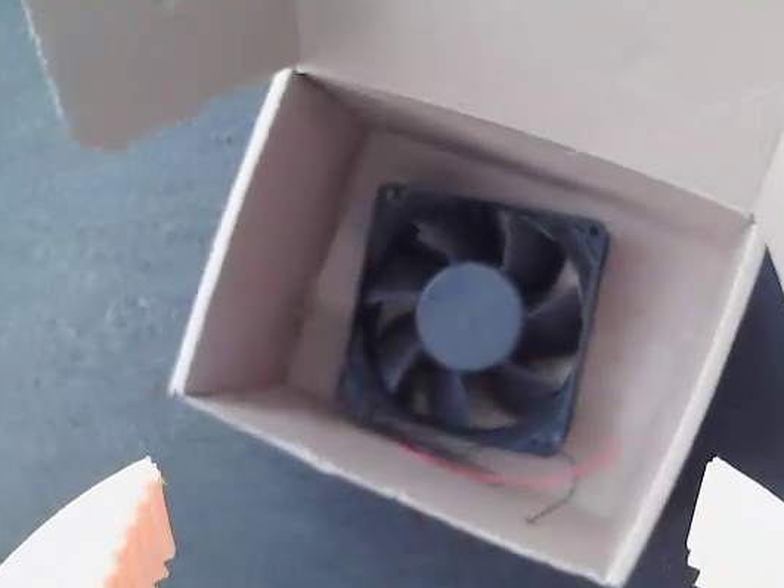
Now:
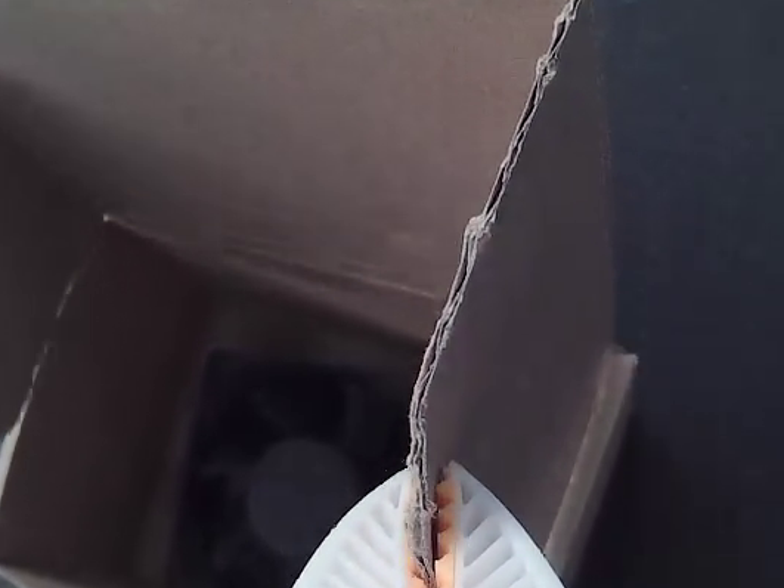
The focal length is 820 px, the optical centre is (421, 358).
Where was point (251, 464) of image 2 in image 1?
[421, 285]
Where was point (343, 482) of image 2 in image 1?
[509, 301]
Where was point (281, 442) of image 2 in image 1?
[449, 266]
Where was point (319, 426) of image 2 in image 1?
[485, 253]
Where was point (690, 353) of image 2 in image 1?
hidden
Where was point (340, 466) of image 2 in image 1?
[506, 287]
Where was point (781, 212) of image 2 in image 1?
out of view
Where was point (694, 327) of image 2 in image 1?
hidden
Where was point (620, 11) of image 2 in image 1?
out of view
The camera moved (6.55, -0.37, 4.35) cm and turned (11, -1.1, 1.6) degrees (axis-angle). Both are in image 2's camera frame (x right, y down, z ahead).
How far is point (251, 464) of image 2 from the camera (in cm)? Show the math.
In image 1: (421, 285)
Lens distortion: small
Without the rotation = (421, 285) rotated by (-11, 1.1, -1.6) degrees = (437, 443)
Parallax in x = 437 - 251 = 186 px
Pixels from centre = 437 - 421 = 16 px
Depth = (focal length · move right - pixels from centre · move ahead) / parallax = (820 · 6.55 - 16 · 4.35) / 186 = (5371 - 69.6) / 186 = 5301.4 / 186 = 28.5 cm
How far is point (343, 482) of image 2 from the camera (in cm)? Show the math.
In image 1: (509, 301)
Lens distortion: small
Without the rotation = (509, 301) rotated by (-11, 1.1, -1.6) degrees = (526, 456)
Parallax in x = 526 - 343 = 183 px
Pixels from centre = 526 - 421 = 105 px
Depth = (focal length · move right - pixels from centre · move ahead) / parallax = (820 · 6.55 - 105 · 4.35) / 183 = (5371 - 456.75) / 183 = 4914.25 / 183 = 26.9 cm
